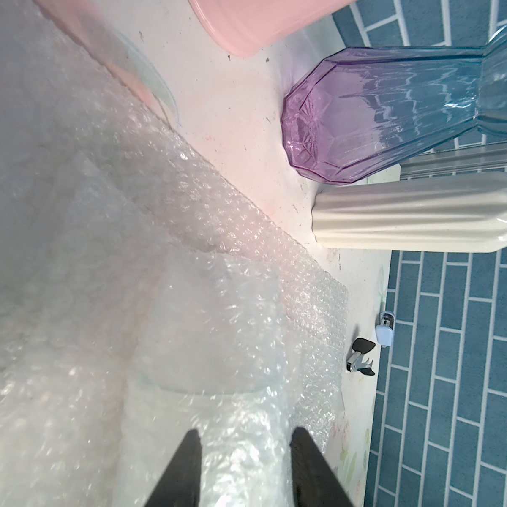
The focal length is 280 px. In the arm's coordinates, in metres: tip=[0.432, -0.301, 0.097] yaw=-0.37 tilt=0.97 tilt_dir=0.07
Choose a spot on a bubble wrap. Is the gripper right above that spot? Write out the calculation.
Bubble wrap: pixel (23, 229)
Where the gripper would land: (127, 369)
Gap right in the image ~ -0.037 m
Gap up in the image ~ 0.064 m
Image right, in the arm's axes = (cos(yaw), sin(yaw)) = (cos(-0.37), sin(-0.37)) = (0.932, -0.362)
Image up, in the arm's axes = (-sin(yaw), cos(yaw)) = (0.362, 0.932)
Move = gap right * image right + gap up * image up = -0.037 * (0.932, -0.362) + 0.064 * (0.362, 0.932) = (-0.011, 0.073) m
Target = tip + move = (0.432, -0.301) + (-0.011, 0.073) = (0.421, -0.228) m
Length of the move = sqrt((-0.011)**2 + 0.073**2) = 0.074 m
Lined up (within 0.02 m)? 0.074 >= 0.02, so no
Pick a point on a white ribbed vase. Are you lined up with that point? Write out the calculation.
White ribbed vase: pixel (480, 212)
Where the gripper would land: (127, 369)
Gap right in the image ~ 0.199 m
Gap up in the image ~ 0.076 m
Image right, in the arm's axes = (cos(yaw), sin(yaw)) = (cos(-0.37), sin(-0.37)) = (0.932, -0.362)
Image up, in the arm's axes = (-sin(yaw), cos(yaw)) = (0.362, 0.932)
Move = gap right * image right + gap up * image up = 0.199 * (0.932, -0.362) + 0.076 * (0.362, 0.932) = (0.213, -0.001) m
Target = tip + move = (0.432, -0.301) + (0.213, -0.001) = (0.645, -0.302) m
Length of the move = sqrt(0.213**2 + (-0.001)**2) = 0.213 m
Lined up (within 0.02 m)? 0.213 >= 0.02, so no
